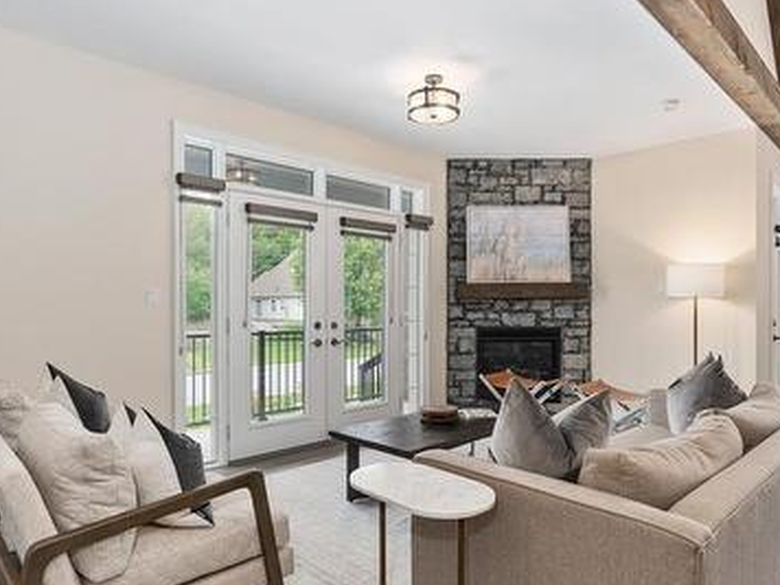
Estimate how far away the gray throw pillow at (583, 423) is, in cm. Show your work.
Opposite edges: (555, 425), (612, 397)
Physical size ~ 21.2 cm
Size in the image = sqrt((612 - 555)**2 + (425 - 397)**2) = 64 px
Focal length ~ 570 px
Depth = focal length * physical size / size in the image = 570 * 21.2 / 64 = 188.8 cm
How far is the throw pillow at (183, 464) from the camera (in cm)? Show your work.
Opposite edges: (157, 419), (208, 522)
Physical size ~ 37.6 cm
Size in the image = sqrt((208 - 157)**2 + (522 - 419)**2) = 115 px
Depth = focal length * physical size / size in the image = 570 * 37.6 / 115 = 186.4 cm
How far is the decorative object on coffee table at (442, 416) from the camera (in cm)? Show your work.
Opposite edges: (420, 416), (460, 414)
Physical size ~ 23.7 cm
Size in the image = sqrt((460 - 420)**2 + (416 - 414)**2) = 40 px
Depth = focal length * physical size / size in the image = 570 * 23.7 / 40 = 337.7 cm
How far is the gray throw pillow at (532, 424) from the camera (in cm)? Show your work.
Opposite edges: (519, 380), (519, 470)
Physical size ~ 29.2 cm
Size in the image = 470 - 380 = 90 px
Depth = focal length * physical size / size in the image = 570 * 29.2 / 90 = 184.9 cm
